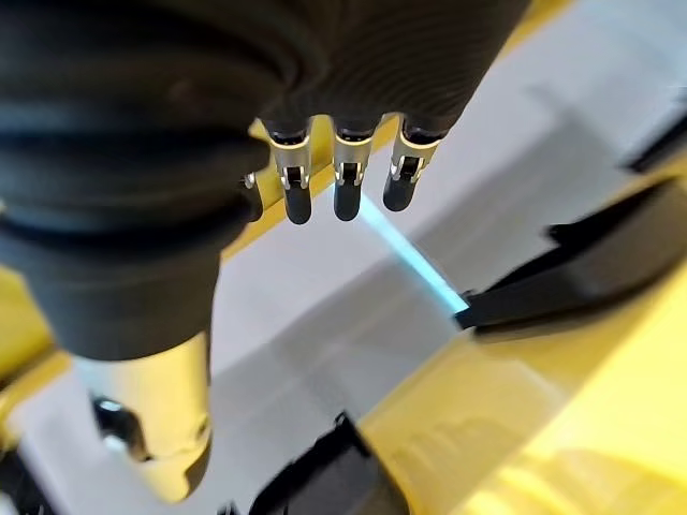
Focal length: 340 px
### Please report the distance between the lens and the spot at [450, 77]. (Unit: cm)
7.6 centimeters

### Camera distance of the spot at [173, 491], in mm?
82 millimeters

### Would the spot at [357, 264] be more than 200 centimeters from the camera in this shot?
No

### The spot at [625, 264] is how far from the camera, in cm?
24.7 centimeters

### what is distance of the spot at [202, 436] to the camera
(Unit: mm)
80 millimeters

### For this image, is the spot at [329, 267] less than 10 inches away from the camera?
No

